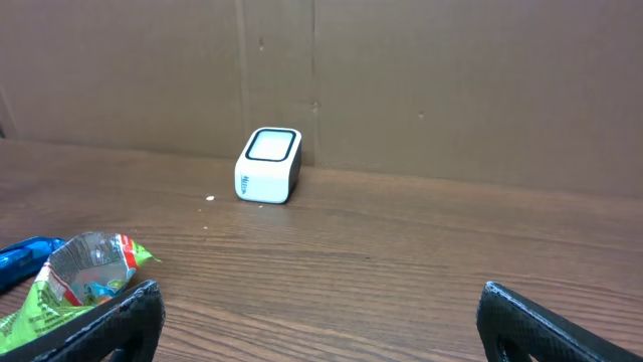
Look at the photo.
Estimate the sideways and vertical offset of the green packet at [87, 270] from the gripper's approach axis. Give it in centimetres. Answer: left: 22.1 cm and down: 13.6 cm
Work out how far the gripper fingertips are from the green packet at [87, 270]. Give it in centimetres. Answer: 31.0 cm
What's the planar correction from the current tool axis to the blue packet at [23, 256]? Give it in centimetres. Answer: left: 32.3 cm and down: 15.1 cm
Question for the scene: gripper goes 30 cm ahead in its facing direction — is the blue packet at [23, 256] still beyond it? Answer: nope
